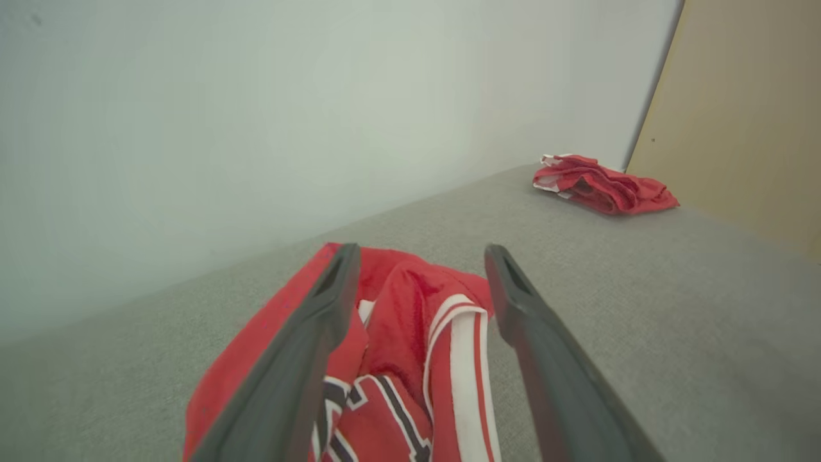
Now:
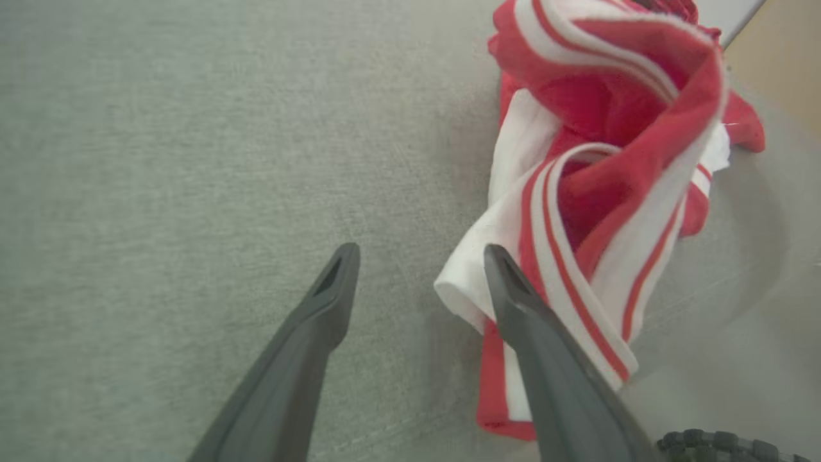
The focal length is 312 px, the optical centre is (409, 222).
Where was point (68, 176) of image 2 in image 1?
out of view
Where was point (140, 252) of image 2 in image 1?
out of view
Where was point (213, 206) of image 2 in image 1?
out of view
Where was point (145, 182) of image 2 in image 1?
out of view
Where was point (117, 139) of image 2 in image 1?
out of view
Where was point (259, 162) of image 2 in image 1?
out of view
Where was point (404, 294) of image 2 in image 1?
out of view
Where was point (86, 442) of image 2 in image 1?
out of view
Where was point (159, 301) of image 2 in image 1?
out of view
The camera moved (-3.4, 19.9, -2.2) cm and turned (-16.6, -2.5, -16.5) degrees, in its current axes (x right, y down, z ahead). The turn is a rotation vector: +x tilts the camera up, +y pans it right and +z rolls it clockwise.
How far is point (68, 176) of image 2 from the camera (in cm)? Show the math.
Match in image 1: out of view, so can't triangulate
Estimated depth ≈ 10.9 cm
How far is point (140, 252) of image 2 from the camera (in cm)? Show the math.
Match in image 1: out of view, so can't triangulate
Estimated depth ≈ 10.2 cm
